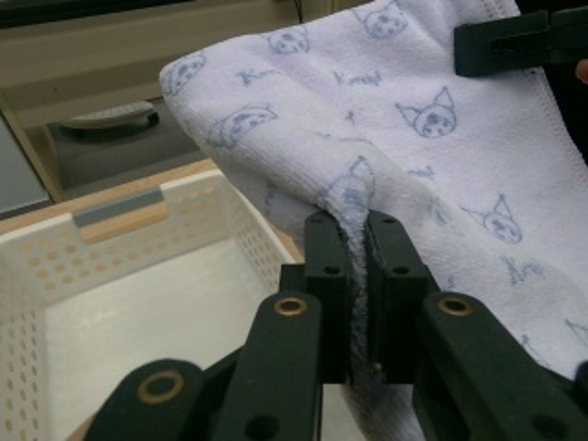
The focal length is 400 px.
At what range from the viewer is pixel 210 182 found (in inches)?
15.66

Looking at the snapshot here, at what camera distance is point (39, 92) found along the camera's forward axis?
1241mm

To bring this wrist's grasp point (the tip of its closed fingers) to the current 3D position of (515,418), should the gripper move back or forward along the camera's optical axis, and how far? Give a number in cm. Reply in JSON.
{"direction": "back", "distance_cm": 6.6}

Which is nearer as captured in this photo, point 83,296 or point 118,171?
point 83,296

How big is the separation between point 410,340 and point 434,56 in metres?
0.16

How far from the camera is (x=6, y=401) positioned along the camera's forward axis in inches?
10.13

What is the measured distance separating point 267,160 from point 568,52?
136mm

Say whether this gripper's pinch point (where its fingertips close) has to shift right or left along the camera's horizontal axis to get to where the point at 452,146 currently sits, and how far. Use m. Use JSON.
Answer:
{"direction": "right", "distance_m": 0.060}

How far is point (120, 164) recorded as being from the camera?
5.455 ft

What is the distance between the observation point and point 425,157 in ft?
0.58

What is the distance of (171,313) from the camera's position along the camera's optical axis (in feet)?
1.21

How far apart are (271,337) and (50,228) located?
0.35 meters

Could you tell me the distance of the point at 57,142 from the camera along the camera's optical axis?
182.8 cm

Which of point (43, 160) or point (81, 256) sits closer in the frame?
point (81, 256)

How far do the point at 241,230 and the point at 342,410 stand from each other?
0.628 ft

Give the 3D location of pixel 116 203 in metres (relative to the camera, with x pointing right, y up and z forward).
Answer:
(-0.161, 0.016, 0.370)

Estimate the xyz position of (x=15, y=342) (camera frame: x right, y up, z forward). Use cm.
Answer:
(-20.6, -9.1, 30.1)

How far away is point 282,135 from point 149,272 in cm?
32.7

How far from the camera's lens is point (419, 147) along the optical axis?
0.588 feet

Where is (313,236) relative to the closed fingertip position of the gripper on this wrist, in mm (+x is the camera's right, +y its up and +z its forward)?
(-9, 4, -17)

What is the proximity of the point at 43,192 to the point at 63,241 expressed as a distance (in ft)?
3.98

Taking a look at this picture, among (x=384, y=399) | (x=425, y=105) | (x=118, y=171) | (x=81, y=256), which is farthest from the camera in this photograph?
(x=118, y=171)

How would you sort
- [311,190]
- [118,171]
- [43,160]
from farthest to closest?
[118,171], [43,160], [311,190]

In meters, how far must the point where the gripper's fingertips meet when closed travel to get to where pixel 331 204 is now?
0.01

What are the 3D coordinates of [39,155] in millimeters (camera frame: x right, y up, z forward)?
(-855, 219, 1367)

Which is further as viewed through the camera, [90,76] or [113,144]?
[113,144]

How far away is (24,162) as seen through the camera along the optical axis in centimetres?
129.9
